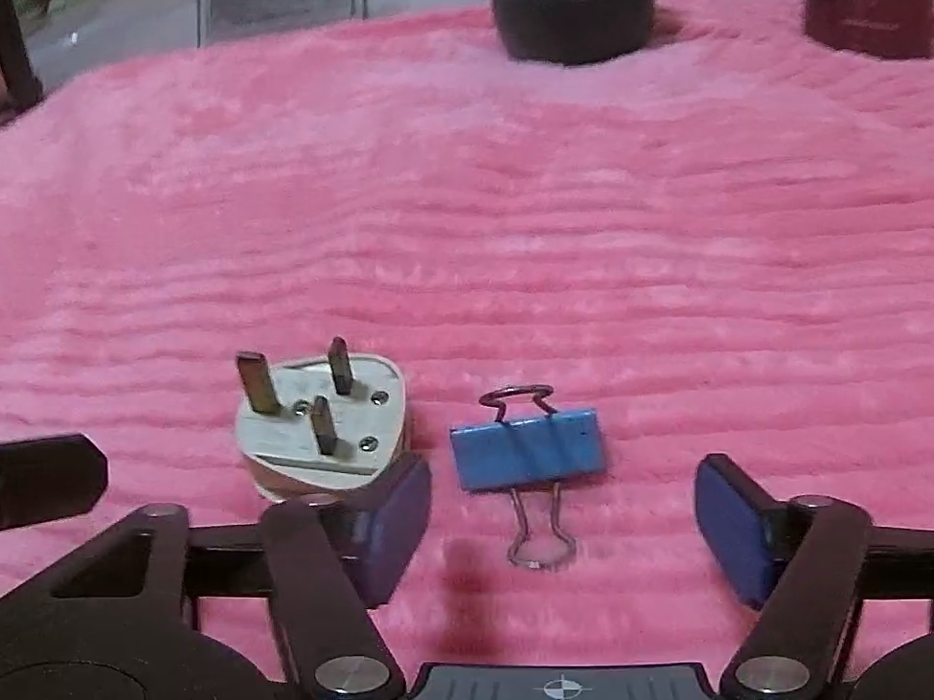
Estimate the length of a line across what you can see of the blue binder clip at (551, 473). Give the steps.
Physical size ≈ 3.8 cm
Opposite edges: (468, 491), (604, 463)
Size in the image = √((604 - 468)² + (491 - 463)²) = 139 px
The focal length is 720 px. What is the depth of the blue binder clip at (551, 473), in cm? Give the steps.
Depth = focal length × physical size / size in the image = 720 × 3.8 / 139 = 19.7 cm
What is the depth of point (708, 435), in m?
0.20
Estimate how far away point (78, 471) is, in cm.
13.1
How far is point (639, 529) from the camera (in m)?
0.18
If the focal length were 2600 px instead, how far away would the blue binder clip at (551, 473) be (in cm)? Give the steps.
Depth = focal length × physical size / size in the image = 2600 × 3.8 / 139 = 71.1 cm
